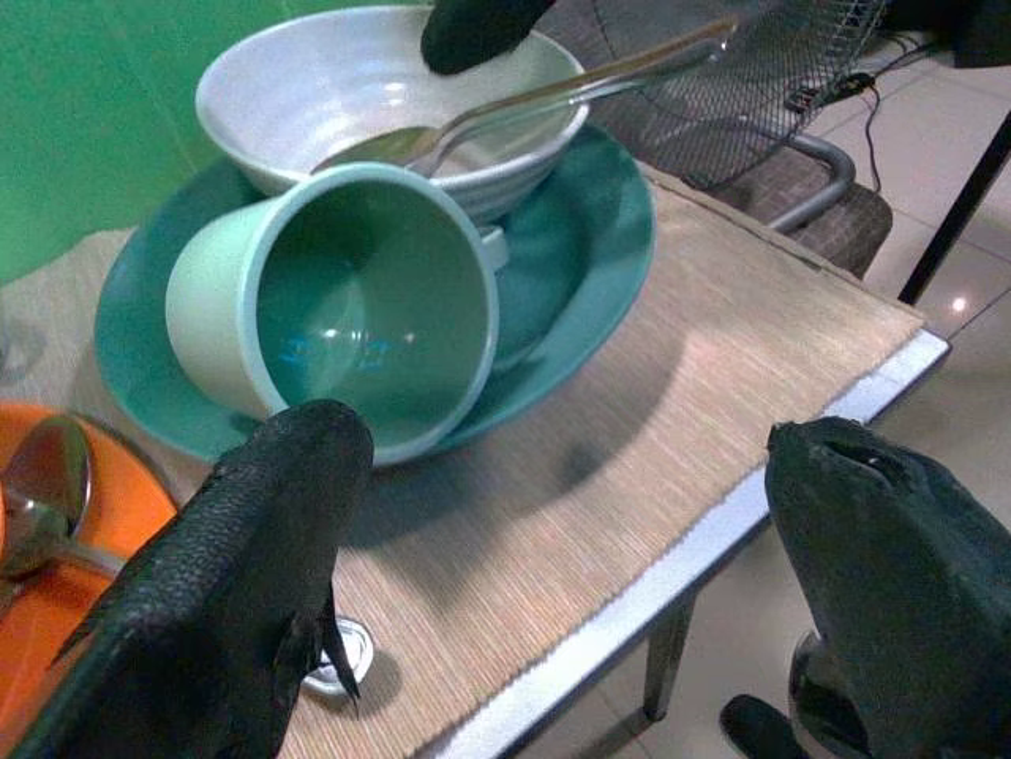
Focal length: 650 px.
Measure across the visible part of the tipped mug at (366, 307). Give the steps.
Physical span: about 9.8 cm
Edge pixels: (192, 240), (492, 356)
Span in pixels = sqrt((492 - 192)^2 + (356 - 240)^2) = 322 px
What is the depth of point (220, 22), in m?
0.314
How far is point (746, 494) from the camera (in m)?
0.202
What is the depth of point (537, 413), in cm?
23.1
